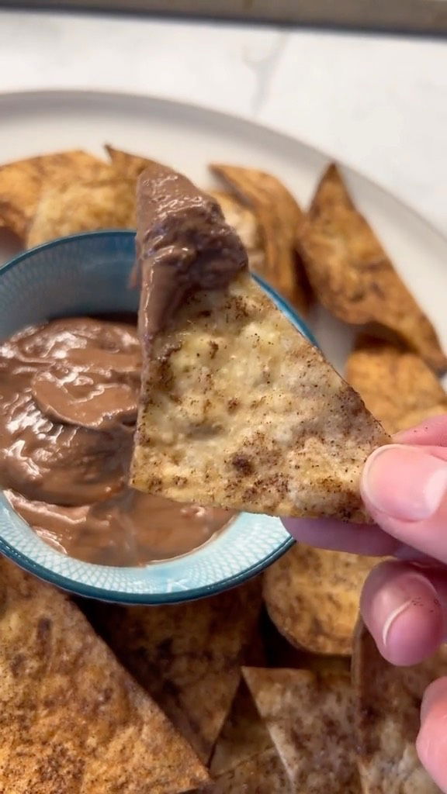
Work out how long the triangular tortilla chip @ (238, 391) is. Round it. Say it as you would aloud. Seven centimetres.
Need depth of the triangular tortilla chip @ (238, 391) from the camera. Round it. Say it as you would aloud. Twenty-three centimetres.
